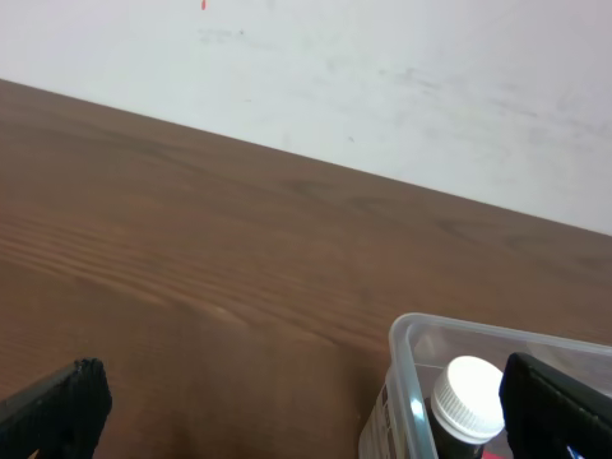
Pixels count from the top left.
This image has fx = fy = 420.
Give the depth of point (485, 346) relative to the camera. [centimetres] 22.9 centimeters
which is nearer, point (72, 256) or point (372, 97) point (72, 256)
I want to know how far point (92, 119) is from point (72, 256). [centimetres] 29.2 centimeters
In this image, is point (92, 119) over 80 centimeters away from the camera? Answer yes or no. no
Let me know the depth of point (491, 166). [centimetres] 58.5 centimeters
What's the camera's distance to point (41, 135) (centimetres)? 48.6 centimeters
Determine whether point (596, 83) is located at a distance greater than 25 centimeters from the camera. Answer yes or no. yes
